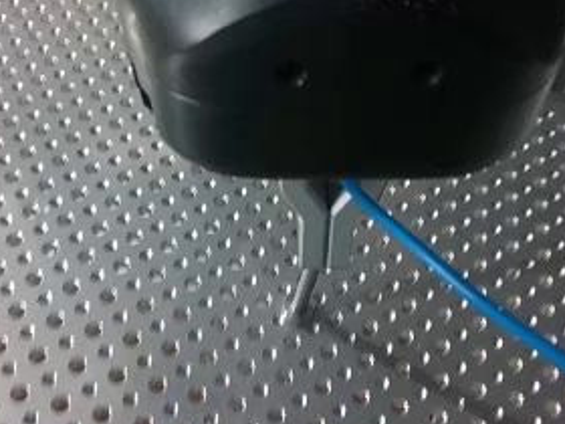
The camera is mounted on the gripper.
What is the depth value of the thin metal pin at pixel (303, 299), in cm?
Roughly 32.0 cm.
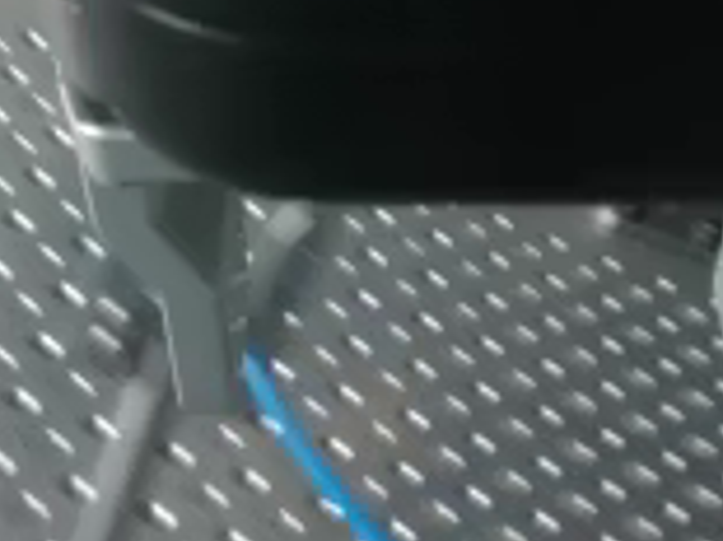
What is the depth value of the thin upright post at pixel (100, 529), in cm?
Roughly 26.2 cm.
